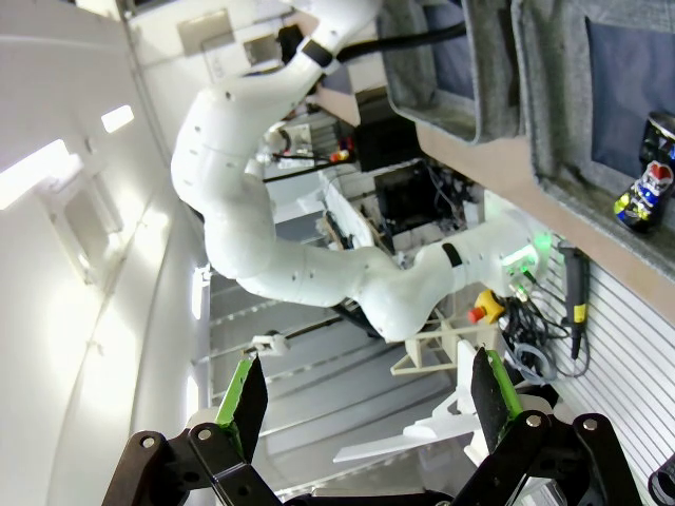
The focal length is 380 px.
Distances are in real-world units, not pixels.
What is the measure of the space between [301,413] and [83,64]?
13.935 ft

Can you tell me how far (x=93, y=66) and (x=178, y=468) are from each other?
4546 millimetres

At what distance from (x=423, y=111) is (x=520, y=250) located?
1.172ft

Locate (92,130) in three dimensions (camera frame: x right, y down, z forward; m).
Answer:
(-2.232, -1.235, 2.926)

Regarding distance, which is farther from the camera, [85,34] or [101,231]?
[85,34]

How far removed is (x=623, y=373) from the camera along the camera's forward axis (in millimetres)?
563

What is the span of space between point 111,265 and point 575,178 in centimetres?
303.7

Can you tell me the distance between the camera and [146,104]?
4765 mm

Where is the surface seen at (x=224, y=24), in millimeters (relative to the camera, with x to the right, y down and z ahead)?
(-1584, -3426, 4645)

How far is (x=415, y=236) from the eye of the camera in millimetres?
3229

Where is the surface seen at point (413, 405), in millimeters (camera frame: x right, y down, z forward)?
(796, 1421, 3679)

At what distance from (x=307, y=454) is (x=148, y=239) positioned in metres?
2.638

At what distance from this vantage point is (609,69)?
0.279 m

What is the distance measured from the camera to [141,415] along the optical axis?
2286 millimetres

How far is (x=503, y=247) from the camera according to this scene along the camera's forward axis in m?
0.757

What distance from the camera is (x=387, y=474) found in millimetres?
2706

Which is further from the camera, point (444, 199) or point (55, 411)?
point (444, 199)

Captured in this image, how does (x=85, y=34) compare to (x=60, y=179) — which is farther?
(x=85, y=34)

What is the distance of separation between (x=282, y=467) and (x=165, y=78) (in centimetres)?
526.1

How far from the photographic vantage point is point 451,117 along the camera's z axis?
23.09 inches

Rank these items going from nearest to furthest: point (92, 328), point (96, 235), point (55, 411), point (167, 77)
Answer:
point (55, 411)
point (92, 328)
point (96, 235)
point (167, 77)

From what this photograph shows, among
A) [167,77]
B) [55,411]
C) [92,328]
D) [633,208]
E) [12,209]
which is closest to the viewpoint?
[633,208]

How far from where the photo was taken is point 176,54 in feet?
15.430
